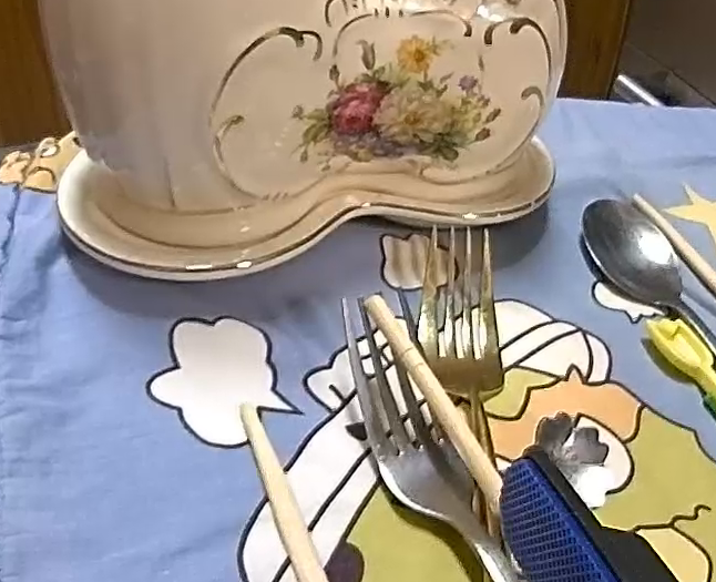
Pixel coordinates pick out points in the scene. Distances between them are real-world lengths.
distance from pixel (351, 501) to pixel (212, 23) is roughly 12.3 centimetres
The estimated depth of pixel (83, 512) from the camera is 15.3 centimetres.
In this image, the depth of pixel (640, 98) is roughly 65.5 centimetres.
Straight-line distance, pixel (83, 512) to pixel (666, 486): 16.1 centimetres.
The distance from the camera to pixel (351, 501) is 17.0 centimetres.
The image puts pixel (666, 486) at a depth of 18.1 centimetres.
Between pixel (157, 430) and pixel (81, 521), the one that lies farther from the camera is pixel (157, 430).
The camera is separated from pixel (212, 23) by 15.0 centimetres.
